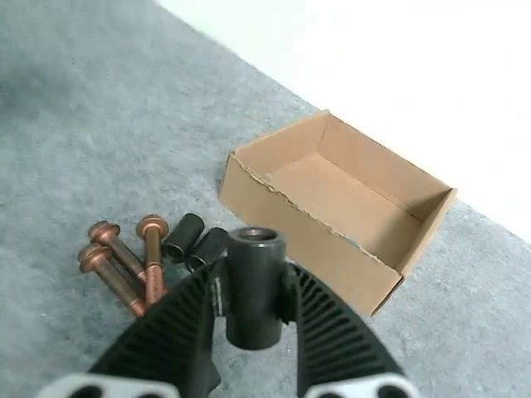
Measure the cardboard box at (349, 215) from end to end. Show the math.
Actual size ≈ 14.9 cm
Edge pixels: (239, 148), (418, 257)
Size in the image = √((418 − 239)² + (257 − 148)²) = 210 px
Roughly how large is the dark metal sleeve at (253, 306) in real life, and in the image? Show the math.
Actual size ≈ 3.8 cm
Edge pixels: (252, 349), (257, 227)
Size in the image = √((257 − 252)² + (349 − 227)²) = 122 px
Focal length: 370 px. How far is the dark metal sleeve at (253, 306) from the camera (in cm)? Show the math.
Depth = focal length × actual size ÷ size in the image = 370 × 3.8 ÷ 122 = 11.5 cm
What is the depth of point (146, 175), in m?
0.304
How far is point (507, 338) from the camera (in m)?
0.290
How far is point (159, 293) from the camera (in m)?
0.213
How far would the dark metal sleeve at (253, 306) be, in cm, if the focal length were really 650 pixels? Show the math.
Depth = focal length × actual size ÷ size in the image = 650 × 3.8 ÷ 122 = 20.2 cm
